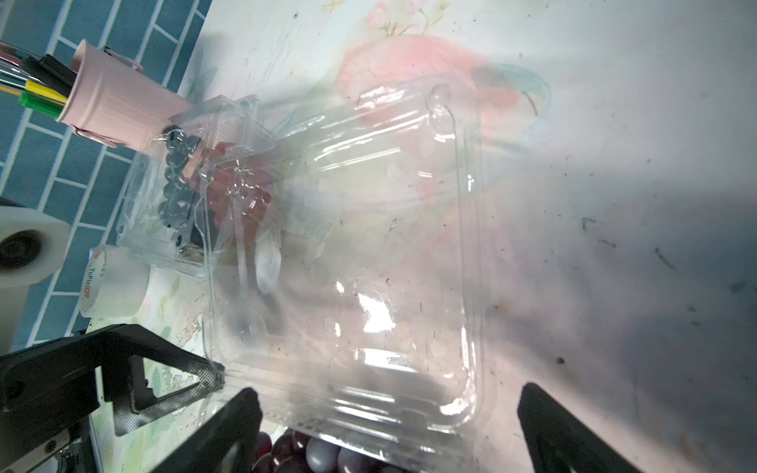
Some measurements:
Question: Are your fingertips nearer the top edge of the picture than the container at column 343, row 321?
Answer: No.

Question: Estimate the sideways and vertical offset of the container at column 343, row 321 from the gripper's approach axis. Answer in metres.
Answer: It's 0.028 metres left and 0.047 metres down.

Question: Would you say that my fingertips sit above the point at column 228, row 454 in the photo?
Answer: Yes.

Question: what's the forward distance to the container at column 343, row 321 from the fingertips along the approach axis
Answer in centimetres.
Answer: About 8.8 centimetres.

